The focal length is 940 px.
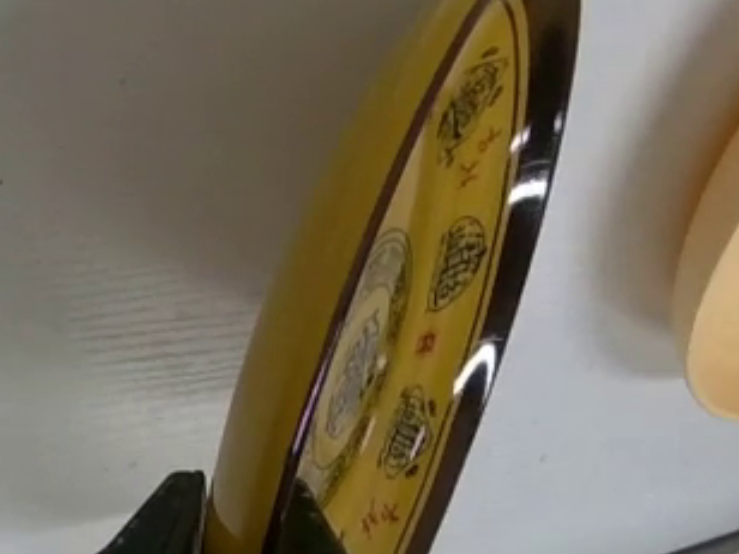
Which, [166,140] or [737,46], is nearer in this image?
[166,140]

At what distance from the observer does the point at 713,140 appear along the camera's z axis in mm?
245

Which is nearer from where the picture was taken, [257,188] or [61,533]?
[257,188]

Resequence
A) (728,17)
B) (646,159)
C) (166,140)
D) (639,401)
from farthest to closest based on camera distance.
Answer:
(639,401), (646,159), (728,17), (166,140)

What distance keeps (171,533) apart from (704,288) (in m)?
0.163

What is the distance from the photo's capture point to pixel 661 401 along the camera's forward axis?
13.31 inches

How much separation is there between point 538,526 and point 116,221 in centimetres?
24.8

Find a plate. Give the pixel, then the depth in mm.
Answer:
[418, 260], 183 mm

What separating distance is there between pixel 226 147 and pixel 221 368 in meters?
0.060

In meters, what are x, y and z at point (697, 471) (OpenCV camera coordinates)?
(0.138, 0.083, 0.405)

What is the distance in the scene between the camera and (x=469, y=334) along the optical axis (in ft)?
0.653

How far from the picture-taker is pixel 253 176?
0.579 ft

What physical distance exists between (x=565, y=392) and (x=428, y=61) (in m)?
0.197

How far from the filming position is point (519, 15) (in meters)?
0.165

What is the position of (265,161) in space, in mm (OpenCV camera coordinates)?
(-20, -21, 176)

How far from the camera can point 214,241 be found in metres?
0.182

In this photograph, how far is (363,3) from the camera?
166 millimetres

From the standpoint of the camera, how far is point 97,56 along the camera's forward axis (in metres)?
0.147
